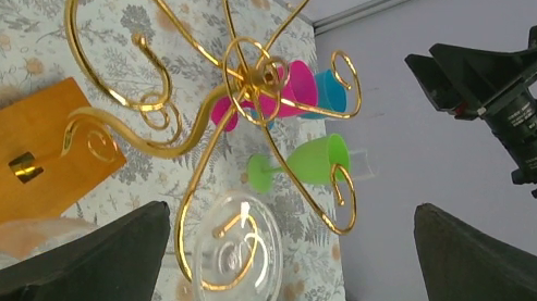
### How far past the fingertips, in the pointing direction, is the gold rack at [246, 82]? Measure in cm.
12.1cm

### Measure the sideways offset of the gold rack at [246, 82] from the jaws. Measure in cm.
left by 2.9cm

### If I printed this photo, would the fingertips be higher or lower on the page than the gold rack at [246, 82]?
lower

